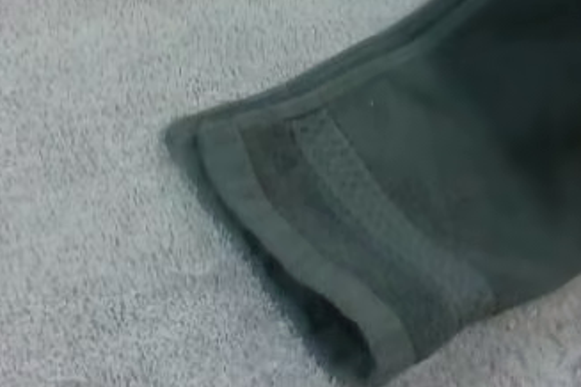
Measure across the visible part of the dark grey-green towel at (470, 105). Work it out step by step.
Actual span: about 13.4 cm
Edge pixels: (415, 12), (572, 276)
Span in the image = sqrt((572 - 415)^2 + (276 - 12)^2) = 307 px
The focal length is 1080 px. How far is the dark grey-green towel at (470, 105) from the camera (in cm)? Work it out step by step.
Distance = focal length * actual span / span in the image = 1080 * 13.4 / 307 = 47.1 cm
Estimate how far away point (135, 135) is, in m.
0.39
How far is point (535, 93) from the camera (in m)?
0.45
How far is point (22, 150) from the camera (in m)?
0.37
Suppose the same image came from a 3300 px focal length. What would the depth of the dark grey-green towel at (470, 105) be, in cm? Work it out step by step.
Distance = focal length * actual span / span in the image = 3300 * 13.4 / 307 = 144.0 cm
